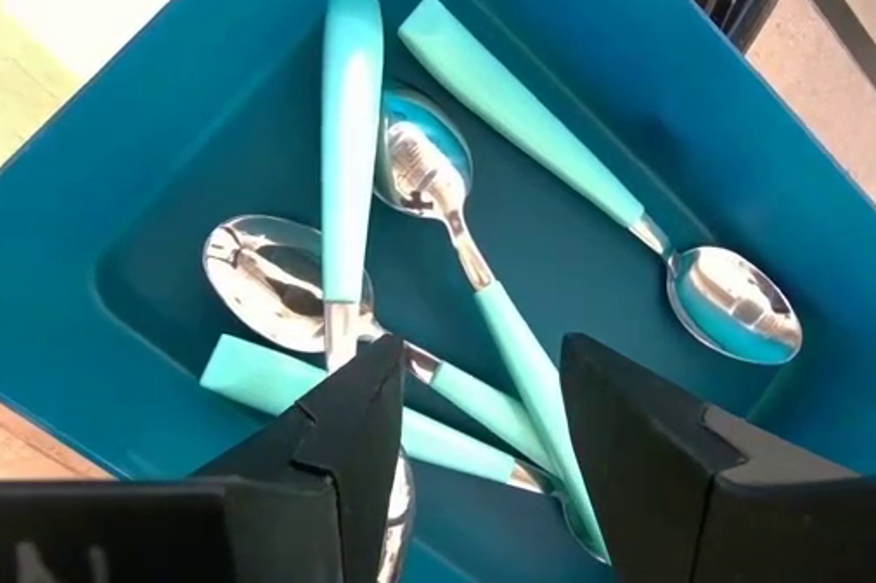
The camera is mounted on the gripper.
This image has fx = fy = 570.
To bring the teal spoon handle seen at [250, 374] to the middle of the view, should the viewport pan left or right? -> left
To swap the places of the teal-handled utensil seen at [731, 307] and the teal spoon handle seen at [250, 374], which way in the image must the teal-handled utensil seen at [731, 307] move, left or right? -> left
